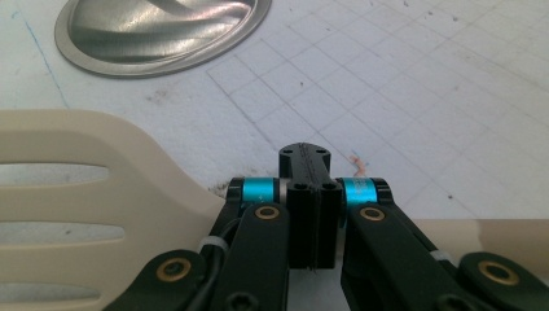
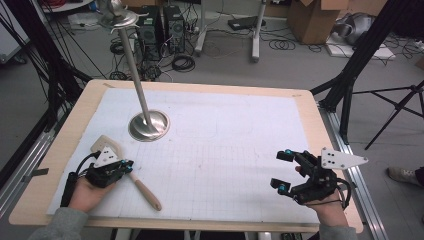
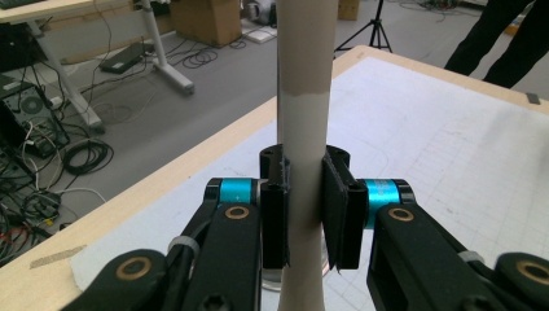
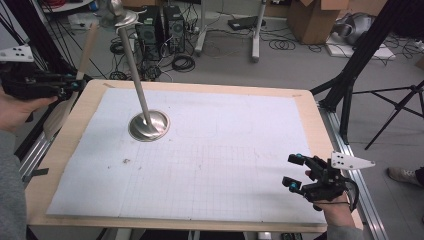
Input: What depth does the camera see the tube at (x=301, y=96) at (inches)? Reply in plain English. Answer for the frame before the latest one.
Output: It's about 3.3 inches away.
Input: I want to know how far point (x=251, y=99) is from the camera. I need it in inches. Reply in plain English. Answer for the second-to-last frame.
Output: 69.6 inches from the camera.
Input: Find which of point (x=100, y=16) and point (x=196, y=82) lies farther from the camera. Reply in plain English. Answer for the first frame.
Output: Point (x=100, y=16) is the more distant one.
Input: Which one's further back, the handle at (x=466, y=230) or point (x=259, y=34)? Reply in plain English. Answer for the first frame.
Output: Point (x=259, y=34) is the more distant one.
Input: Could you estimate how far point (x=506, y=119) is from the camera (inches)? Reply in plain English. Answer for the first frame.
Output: Close to 5.0 inches.
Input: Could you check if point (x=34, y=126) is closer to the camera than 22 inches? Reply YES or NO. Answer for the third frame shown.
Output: NO
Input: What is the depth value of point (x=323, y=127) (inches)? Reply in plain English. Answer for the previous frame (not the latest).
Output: About 3.5 inches from the camera.
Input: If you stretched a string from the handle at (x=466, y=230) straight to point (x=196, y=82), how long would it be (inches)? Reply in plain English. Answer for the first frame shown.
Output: Just about 5.4 inches.
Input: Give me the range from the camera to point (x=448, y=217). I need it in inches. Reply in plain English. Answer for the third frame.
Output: Point (x=448, y=217) sits about 15.9 inches away.
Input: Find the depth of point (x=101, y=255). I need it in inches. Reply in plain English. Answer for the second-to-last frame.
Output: It's roughly 14.3 inches from the lens.
